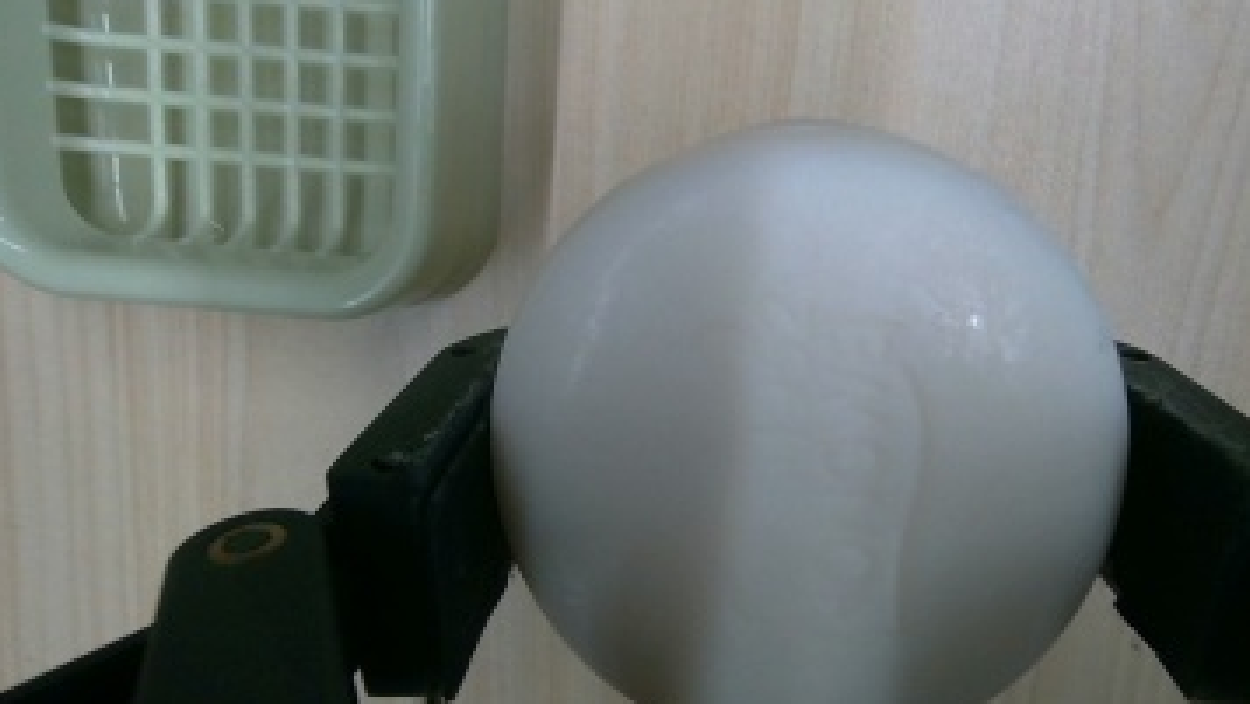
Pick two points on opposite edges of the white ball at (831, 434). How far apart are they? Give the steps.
Physical size ~ 6.2 cm
Opposite edges: (495, 434), (1125, 434)
Size in pixels = 1125 - 495 = 630 px
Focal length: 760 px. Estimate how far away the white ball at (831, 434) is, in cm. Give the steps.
Depth = focal length * physical size / size in pixels = 760 * 6.2 / 630 = 7.5 cm
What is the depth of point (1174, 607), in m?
0.074
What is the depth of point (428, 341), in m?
0.167
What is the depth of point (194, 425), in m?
0.172
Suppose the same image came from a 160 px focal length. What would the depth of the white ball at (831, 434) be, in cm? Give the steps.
Depth = focal length * physical size / size in pixels = 160 * 6.2 / 630 = 1.6 cm
